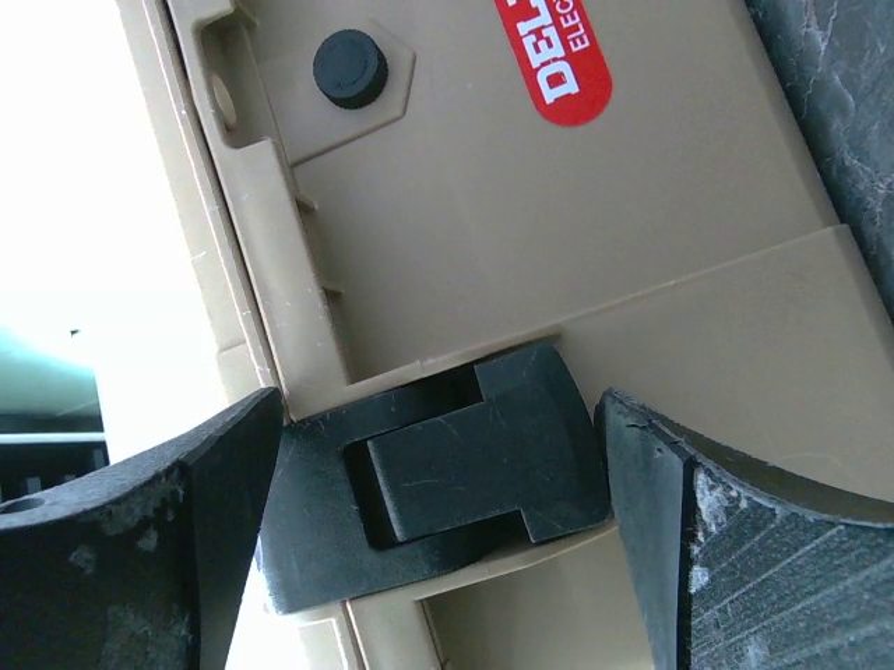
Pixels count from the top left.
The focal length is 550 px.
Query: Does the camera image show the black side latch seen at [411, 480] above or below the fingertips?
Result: The black side latch seen at [411, 480] appears below the fingertips in the camera image.
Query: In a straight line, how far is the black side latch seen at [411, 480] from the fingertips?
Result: The gap is 23 mm.
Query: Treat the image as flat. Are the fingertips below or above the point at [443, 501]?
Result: The fingertips appear above the point at [443, 501] in the image.
